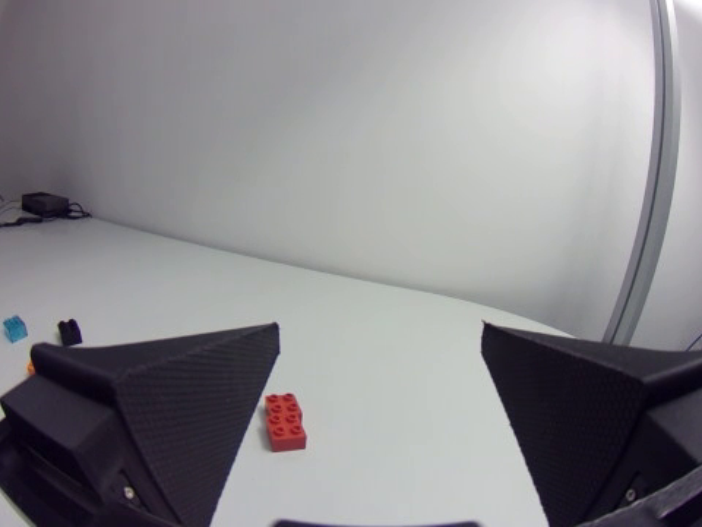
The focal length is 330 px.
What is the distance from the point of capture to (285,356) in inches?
16.87

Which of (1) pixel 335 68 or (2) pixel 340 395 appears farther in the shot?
(1) pixel 335 68

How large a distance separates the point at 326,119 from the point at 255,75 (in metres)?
0.229

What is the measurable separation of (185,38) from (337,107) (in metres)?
0.524

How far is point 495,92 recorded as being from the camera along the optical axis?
0.656 m

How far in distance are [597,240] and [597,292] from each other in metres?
0.151

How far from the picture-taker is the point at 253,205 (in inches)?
31.71

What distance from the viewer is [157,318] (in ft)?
1.445

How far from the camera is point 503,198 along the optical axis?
2.366 ft

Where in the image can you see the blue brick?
(18,328)

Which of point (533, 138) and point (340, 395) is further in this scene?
point (533, 138)

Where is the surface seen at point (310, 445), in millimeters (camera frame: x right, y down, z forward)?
(-42, 173, 282)

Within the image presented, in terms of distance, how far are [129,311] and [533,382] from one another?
53.7 centimetres

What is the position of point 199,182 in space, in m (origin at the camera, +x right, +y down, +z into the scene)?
(-0.408, -0.210, 0.808)

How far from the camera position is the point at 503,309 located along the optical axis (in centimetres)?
79.5

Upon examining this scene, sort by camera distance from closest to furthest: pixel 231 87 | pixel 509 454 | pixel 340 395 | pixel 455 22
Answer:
1. pixel 509 454
2. pixel 340 395
3. pixel 455 22
4. pixel 231 87

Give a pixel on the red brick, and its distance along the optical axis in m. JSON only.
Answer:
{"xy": [284, 419], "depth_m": 0.286}

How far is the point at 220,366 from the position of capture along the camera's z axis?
7.5cm

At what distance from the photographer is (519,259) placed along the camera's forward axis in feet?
2.477
